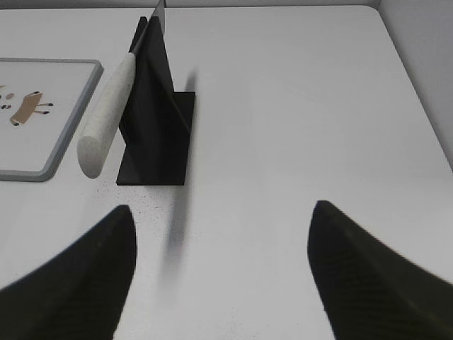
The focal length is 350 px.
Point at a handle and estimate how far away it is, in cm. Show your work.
Location: (96, 138)
Opposite edges: (94, 109), (120, 119)
Size in pixels = √((120 - 94)² + (119 - 109)²) = 28 px
True size ≈ 2.1 cm
Depth = focal length · true size / size in pixels = 350 · 2.1 / 28 = 26.2 cm
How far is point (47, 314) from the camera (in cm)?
6.4
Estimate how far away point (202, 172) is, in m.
0.410
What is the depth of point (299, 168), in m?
0.408
